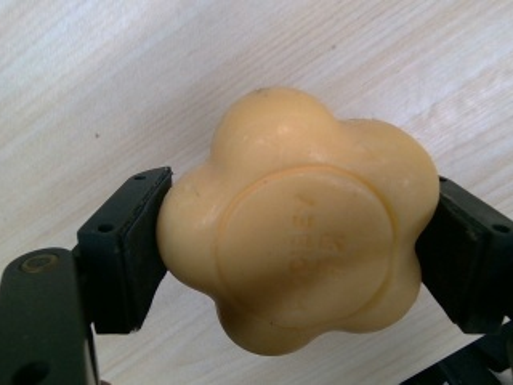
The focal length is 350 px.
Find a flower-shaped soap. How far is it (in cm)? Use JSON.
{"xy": [294, 218], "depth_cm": 7.1}
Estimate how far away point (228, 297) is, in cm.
7.7
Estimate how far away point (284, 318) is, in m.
0.077
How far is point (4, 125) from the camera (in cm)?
13.5
